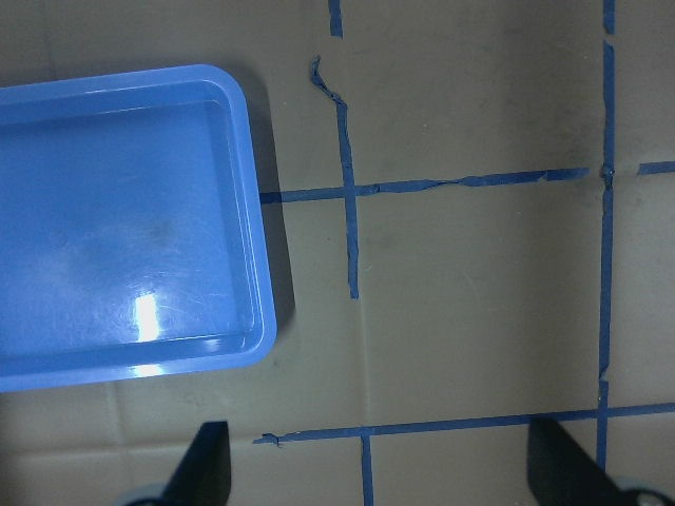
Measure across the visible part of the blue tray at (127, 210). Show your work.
True span ≈ 26.6 cm
Edges: (108, 75), (140, 377)
Apparent span = √((140 - 108)² + (377 - 75)²) = 304 px
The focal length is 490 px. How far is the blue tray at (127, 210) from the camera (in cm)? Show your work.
Distance = focal length · true span / apparent span = 490 · 26.6 / 304 = 42.9 cm
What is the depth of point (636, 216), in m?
0.458
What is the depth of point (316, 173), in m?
0.449
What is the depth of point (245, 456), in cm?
50.0
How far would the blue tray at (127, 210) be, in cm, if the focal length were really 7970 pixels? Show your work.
Distance = focal length · true span / apparent span = 7970 · 26.6 / 304 = 697.4 cm
